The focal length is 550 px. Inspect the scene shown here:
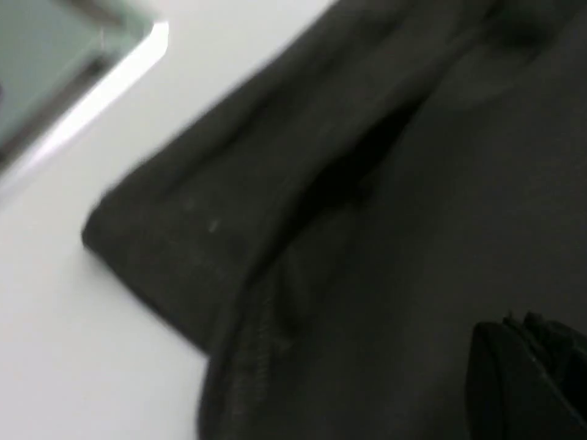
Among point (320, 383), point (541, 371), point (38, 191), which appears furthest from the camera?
point (38, 191)

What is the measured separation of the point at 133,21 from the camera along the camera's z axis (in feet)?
0.823

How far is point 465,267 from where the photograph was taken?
202 mm

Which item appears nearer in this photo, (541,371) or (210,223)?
(541,371)

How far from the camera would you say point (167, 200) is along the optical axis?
21.1 cm

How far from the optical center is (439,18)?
0.245m

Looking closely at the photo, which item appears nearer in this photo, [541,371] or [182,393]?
[541,371]

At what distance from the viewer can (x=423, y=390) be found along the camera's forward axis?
0.604ft

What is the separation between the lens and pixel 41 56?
0.247 m

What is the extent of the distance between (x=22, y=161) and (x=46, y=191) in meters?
0.017

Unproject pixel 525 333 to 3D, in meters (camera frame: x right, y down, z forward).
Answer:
(0.045, 0.022, 0.107)

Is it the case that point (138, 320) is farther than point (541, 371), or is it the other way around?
point (138, 320)

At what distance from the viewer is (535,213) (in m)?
0.210

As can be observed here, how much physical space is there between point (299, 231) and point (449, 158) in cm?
6.6

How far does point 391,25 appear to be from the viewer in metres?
0.244

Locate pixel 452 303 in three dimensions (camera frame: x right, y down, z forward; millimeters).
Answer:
(57, 30, 197)

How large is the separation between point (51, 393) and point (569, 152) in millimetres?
219

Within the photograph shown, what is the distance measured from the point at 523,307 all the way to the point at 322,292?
74 millimetres

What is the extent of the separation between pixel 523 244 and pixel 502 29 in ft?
0.326

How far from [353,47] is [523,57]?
0.073 m

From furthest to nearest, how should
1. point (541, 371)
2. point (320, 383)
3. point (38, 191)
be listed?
point (38, 191)
point (320, 383)
point (541, 371)

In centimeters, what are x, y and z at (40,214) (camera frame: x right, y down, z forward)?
(-10.2, -0.2, 22.7)

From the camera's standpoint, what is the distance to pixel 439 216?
20.9 cm
